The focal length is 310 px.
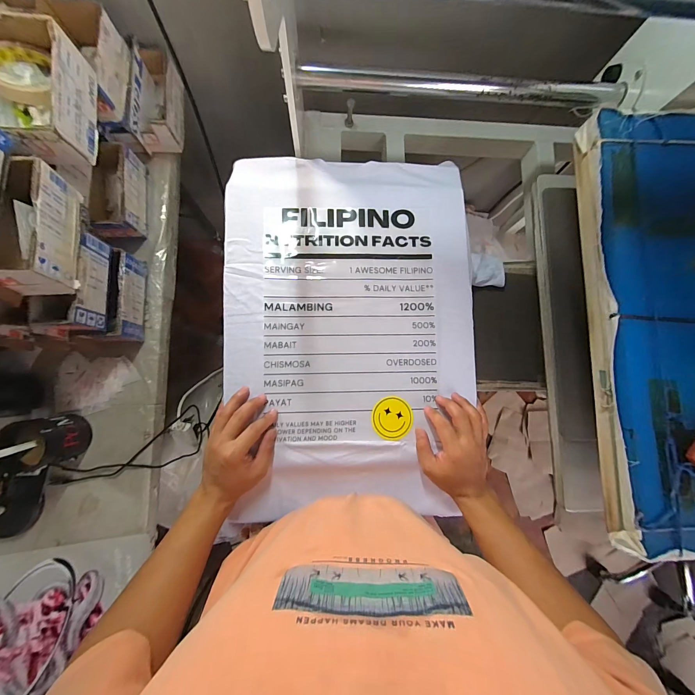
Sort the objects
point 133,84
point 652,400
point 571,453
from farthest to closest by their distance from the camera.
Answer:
1. point 133,84
2. point 571,453
3. point 652,400

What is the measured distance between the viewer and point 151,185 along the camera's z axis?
648 millimetres

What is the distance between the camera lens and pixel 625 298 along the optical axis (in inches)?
16.05

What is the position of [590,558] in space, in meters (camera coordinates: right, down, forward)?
(1.119, 0.968, 1.419)

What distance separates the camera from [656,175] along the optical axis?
43.3 cm

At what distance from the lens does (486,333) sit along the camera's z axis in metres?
0.728

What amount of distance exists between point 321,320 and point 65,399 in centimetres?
52.1

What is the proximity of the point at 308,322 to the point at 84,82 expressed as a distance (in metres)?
0.486

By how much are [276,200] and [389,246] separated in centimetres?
20.3

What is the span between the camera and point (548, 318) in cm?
55.2

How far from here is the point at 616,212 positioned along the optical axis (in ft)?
1.407

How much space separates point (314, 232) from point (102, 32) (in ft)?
1.570

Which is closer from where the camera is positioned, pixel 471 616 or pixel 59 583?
pixel 471 616

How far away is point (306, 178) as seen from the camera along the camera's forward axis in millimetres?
530

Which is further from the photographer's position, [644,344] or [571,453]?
[571,453]

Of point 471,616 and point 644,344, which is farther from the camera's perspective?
point 644,344

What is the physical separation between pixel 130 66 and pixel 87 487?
0.791 m

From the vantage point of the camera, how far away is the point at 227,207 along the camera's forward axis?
51.2 cm

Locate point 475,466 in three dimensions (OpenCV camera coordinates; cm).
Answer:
(18.5, 17.2, 44.4)

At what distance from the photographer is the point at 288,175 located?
52.9 centimetres

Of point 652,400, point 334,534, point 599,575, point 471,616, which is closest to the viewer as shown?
point 471,616

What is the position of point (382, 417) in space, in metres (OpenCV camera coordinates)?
(0.054, 0.111, 0.487)

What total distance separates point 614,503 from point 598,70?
75.9 cm
